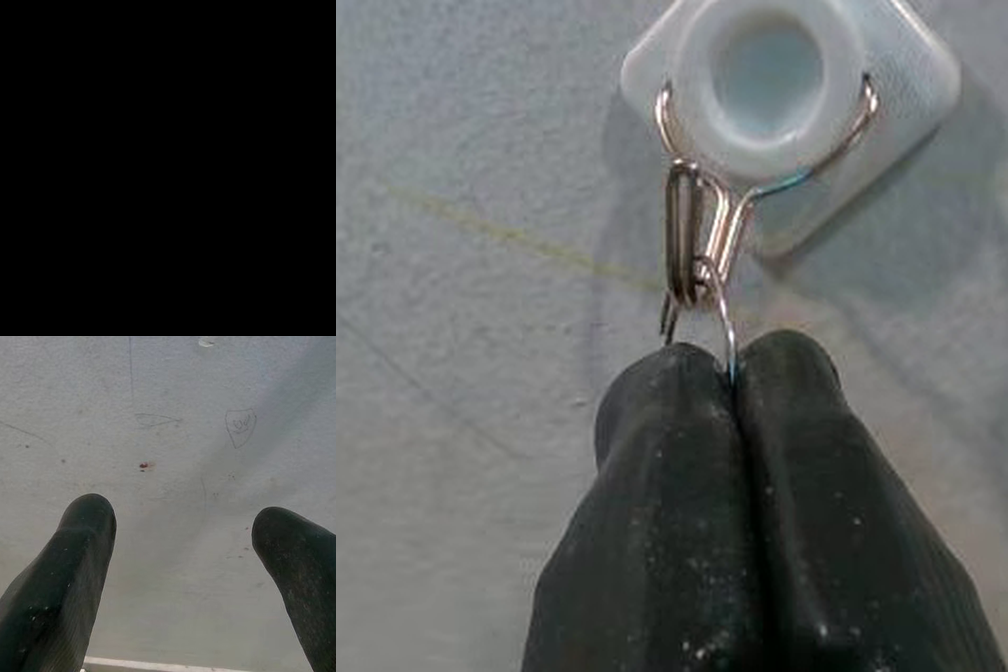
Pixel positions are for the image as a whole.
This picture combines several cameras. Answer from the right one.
Prompt: Can you tell me whether the white square hook plate at x=789, y=58 or the spot at x=516, y=11 is closer to the camera? Answer in JSON.
Response: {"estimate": "white square hook plate at x=789, y=58"}

Prompt: what is distance of the spot at x=451, y=254 to the camera
[centimetres] Answer in JSON.
Response: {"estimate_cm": 17.8}

Prompt: Can you tell how far the spot at x=988, y=203 is from the camera? [centimetres] Answer in JSON.
Response: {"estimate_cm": 13.3}

Prompt: From the camera's point of view, which is nearer: the spot at x=857, y=512 or the spot at x=685, y=138? Answer in JSON.
Response: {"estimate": "spot at x=857, y=512"}

Prompt: whats closer to the camera the spot at x=459, y=628 or the spot at x=971, y=135
Answer in JSON.
Response: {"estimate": "spot at x=971, y=135"}

Prompt: How far apart are the white square hook plate at x=789, y=58 and the spot at x=988, y=203 in real space, point to point? [centimetres] Answer in JSON.
Response: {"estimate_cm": 3.8}

